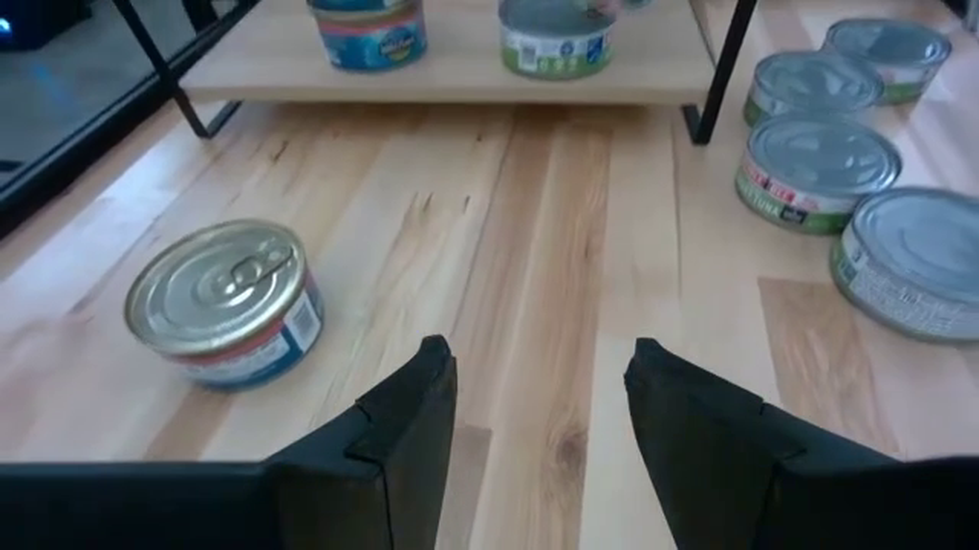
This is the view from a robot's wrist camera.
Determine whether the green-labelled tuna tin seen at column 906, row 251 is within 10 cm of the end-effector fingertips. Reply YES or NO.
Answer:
NO
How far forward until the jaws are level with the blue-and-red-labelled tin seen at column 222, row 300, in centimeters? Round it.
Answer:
Approximately 13 cm.
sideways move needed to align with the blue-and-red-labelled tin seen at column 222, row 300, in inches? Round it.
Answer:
It's 6 in left.
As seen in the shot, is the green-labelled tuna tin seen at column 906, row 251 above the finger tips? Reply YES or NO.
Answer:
YES.
